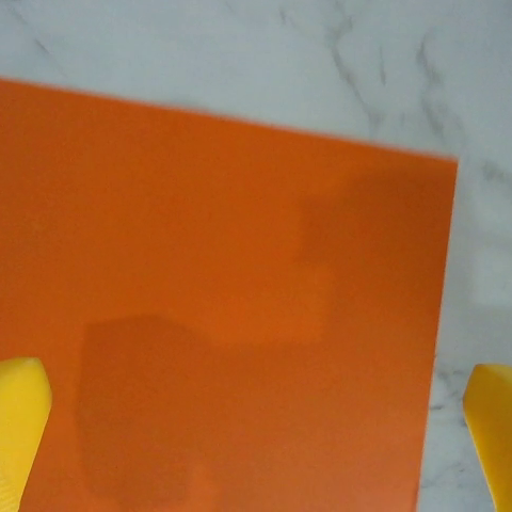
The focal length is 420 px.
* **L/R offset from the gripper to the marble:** Right: 9 cm.
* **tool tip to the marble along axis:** 11 cm.
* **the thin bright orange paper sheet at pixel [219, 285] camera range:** 14 cm.
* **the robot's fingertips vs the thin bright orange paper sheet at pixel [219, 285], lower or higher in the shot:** Lower.
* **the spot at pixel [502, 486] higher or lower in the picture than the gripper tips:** Lower.
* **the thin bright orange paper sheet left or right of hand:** Left.
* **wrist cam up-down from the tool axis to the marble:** Up: 5 cm.
